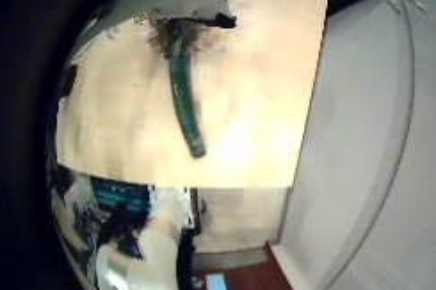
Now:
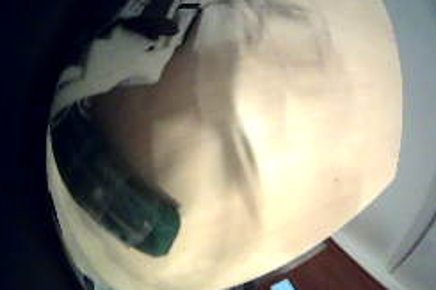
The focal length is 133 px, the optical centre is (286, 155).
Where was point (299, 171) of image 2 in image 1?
[239, 153]
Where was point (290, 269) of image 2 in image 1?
[228, 267]
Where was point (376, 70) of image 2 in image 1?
[277, 135]
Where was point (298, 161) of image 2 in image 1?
[240, 150]
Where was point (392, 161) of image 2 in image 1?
[286, 173]
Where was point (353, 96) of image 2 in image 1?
[261, 141]
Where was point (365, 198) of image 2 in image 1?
[265, 181]
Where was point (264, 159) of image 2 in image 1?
[232, 146]
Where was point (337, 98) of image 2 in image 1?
[255, 140]
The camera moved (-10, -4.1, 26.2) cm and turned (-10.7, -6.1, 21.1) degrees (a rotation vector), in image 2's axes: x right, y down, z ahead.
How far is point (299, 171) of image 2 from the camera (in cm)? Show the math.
Match in image 1: (239, 153)
Lens distortion: small
Corrected for the turn = (239, 153) rotated by (10.7, 6.1, -21.1) degrees = (252, 143)
Parallax in x = 252 − 299 = -47 px
Pixels from centre = 252 − 286 = -34 px
Depth = (focal length × move right − pixels from centre × move ahead) / parallax = (133 × (-10) − (-34) × 26.2) / (-47) = (-1330 − (-890.8)) / (-47) = -439.2 / (-47) = 9.3 cm
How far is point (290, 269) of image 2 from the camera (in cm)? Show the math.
Match in image 1: (228, 267)
Lens distortion: too large to triangulate
Depth by eye ≈ 102.5 cm
